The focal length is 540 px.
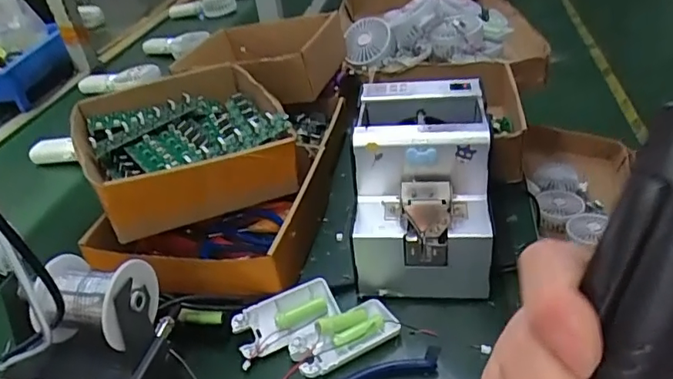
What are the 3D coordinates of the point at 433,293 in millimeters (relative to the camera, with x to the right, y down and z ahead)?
(91, 96, 504)

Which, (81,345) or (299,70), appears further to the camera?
(299,70)

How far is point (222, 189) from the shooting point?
0.542 m

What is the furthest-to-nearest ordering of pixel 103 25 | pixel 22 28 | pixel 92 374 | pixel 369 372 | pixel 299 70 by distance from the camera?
pixel 103 25, pixel 22 28, pixel 299 70, pixel 369 372, pixel 92 374

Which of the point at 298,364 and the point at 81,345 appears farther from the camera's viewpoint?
the point at 298,364

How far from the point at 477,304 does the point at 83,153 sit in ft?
1.410

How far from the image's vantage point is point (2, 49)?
106.6 cm

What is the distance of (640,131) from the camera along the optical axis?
2.097 metres

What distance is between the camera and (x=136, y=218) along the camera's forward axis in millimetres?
518

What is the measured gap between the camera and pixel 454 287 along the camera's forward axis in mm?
498

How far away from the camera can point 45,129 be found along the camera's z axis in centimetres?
104.7

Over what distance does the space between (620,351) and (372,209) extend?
1.134ft

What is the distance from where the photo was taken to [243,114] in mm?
631

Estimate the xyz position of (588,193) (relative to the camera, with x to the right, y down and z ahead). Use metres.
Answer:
(0.502, 0.008, 1.080)

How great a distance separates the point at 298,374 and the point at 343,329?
5.5 centimetres

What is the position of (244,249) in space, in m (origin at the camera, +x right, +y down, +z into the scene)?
(-0.096, 0.063, 0.563)

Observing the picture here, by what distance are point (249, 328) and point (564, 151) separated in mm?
946

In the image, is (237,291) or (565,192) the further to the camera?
(565,192)

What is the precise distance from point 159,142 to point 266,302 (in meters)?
0.229

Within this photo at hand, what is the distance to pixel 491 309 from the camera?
0.497m

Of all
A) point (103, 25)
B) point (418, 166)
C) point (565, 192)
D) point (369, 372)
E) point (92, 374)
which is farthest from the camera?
point (103, 25)

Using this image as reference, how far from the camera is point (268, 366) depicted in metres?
0.467

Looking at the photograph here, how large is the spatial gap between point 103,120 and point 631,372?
58.9 centimetres
